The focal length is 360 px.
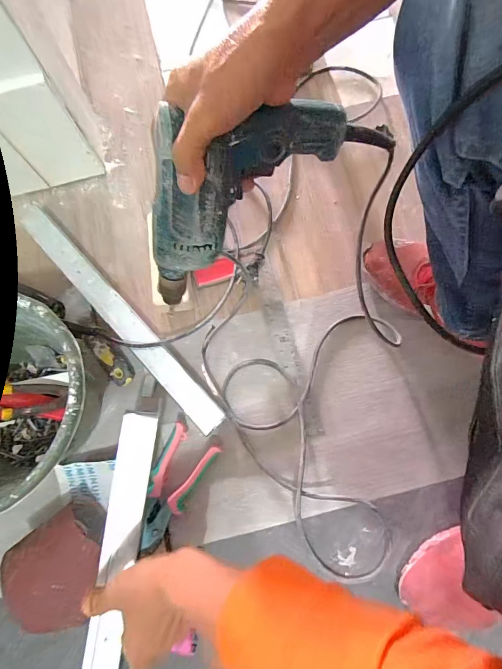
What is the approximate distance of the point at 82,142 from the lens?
553mm

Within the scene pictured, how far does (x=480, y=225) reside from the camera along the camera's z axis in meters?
0.272

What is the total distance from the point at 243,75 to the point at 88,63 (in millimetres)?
614

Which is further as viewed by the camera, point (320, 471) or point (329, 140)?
point (320, 471)

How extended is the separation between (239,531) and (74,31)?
3.048 ft

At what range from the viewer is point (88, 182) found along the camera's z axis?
61.9 cm

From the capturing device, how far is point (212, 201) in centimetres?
32.7

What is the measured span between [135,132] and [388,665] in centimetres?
75.3

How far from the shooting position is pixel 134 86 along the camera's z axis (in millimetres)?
668

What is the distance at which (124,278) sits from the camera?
589 mm

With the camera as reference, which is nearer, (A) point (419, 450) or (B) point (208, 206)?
(B) point (208, 206)

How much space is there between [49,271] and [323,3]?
518 mm

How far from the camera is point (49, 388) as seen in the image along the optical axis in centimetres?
49.8

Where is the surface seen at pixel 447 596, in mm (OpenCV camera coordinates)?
(233, 310, 428)

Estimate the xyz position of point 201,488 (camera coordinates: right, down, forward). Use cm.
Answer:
(-6.9, 21.5, 50.4)

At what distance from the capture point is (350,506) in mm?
498

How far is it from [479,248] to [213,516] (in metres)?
0.449

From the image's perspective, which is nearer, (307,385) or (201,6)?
(307,385)

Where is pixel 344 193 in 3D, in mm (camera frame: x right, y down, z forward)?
(155, -234, 600)

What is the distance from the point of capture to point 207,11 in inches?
28.90

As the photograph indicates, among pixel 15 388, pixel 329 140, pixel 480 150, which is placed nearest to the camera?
pixel 480 150

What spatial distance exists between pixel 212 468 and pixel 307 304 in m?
0.282

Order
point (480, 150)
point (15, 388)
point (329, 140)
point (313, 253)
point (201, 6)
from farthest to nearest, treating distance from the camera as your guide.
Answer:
point (201, 6) > point (313, 253) > point (15, 388) > point (329, 140) > point (480, 150)
